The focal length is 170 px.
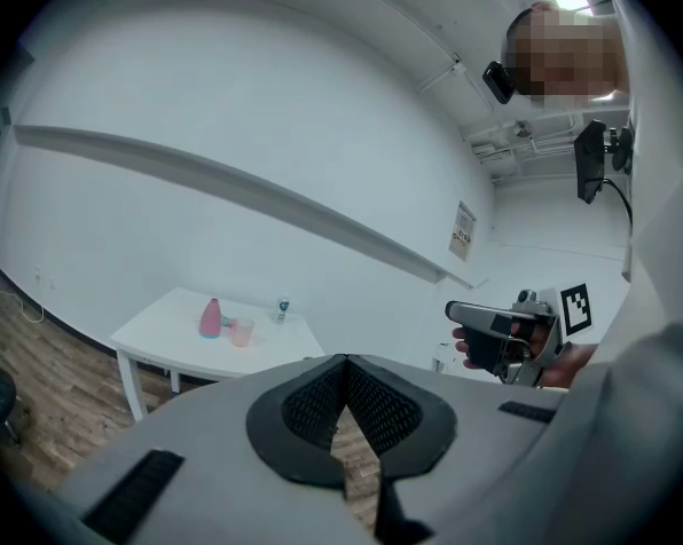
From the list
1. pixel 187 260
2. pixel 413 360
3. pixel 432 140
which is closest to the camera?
pixel 187 260

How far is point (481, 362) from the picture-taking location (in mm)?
191

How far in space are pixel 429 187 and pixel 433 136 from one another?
55.7cm

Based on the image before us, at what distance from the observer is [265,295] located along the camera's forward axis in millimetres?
1068

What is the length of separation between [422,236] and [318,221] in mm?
857

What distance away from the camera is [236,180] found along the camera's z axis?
0.887 m

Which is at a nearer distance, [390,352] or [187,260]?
[187,260]

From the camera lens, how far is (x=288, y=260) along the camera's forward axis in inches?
43.20

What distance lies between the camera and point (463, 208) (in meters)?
1.598

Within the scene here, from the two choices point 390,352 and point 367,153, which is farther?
point 390,352

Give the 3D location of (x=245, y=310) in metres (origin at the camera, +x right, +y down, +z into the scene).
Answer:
(-0.546, 0.220, 0.907)

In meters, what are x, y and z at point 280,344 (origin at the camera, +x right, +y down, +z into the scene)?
(-0.275, 0.321, 0.722)

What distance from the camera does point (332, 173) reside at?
96.7 centimetres

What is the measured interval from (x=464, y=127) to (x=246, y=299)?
2.741m

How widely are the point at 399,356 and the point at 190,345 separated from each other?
1.801 m

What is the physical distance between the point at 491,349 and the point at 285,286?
109.6cm

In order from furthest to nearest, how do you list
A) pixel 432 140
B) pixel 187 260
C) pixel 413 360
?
pixel 413 360 → pixel 432 140 → pixel 187 260

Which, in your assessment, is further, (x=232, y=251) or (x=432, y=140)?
(x=432, y=140)

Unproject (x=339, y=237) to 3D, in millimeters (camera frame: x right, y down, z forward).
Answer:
(-13, -250, 1219)

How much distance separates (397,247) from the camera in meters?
1.446

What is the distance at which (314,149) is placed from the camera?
89.7 centimetres

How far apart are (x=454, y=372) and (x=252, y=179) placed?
274.8cm

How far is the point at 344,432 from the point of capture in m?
1.058
